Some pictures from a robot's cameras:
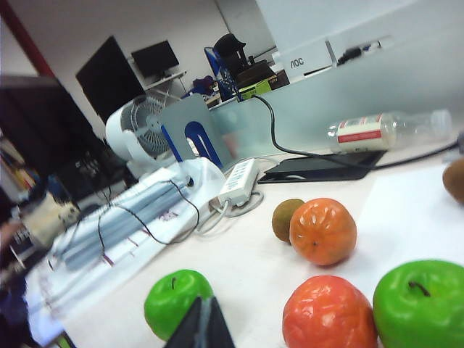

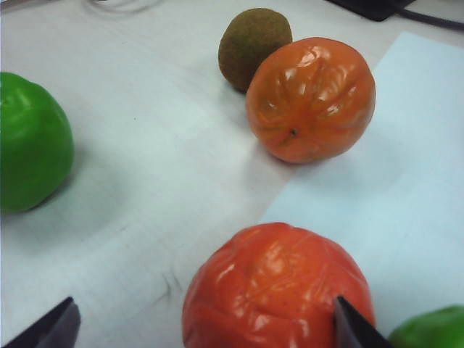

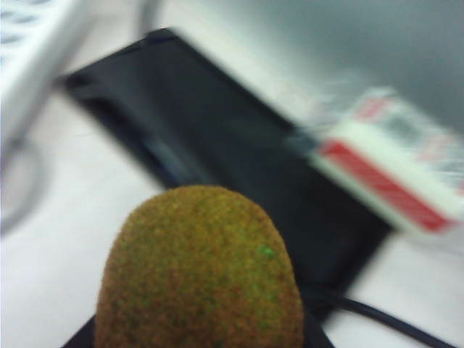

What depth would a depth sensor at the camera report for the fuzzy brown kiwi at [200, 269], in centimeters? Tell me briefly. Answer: About 7.5 cm.
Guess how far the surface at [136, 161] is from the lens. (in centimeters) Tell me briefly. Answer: I'd say 23.0 cm.
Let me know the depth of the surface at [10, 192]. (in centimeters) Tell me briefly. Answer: Its depth is about 20.8 cm.
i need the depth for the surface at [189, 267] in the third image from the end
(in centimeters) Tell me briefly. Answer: The depth is 54.8 cm.
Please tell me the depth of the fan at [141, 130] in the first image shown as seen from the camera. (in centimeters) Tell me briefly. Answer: About 103.8 cm.
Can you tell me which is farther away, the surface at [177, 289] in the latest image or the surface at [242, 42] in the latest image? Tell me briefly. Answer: The surface at [242, 42] in the latest image is more distant.
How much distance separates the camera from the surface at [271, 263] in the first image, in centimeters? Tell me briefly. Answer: The camera is 45.3 cm from the surface at [271, 263] in the first image.
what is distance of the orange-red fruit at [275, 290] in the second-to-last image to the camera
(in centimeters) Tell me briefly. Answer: Maybe 11.1 cm.
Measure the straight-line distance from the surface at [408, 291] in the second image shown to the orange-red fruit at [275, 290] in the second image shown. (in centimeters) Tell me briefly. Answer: approx 10.7 cm
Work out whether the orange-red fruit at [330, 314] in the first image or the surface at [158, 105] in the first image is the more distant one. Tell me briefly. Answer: The surface at [158, 105] in the first image, it's more distant.
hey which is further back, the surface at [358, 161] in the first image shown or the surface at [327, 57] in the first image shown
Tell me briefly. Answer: Farther: the surface at [327, 57] in the first image shown
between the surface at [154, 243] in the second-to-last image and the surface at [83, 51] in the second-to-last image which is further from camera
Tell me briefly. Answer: The farther one is the surface at [83, 51] in the second-to-last image.
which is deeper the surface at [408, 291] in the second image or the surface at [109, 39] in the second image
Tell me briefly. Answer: The surface at [109, 39] in the second image sits farther back.
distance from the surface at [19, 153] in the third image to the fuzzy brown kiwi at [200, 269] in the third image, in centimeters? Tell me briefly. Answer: Around 20.3 cm.
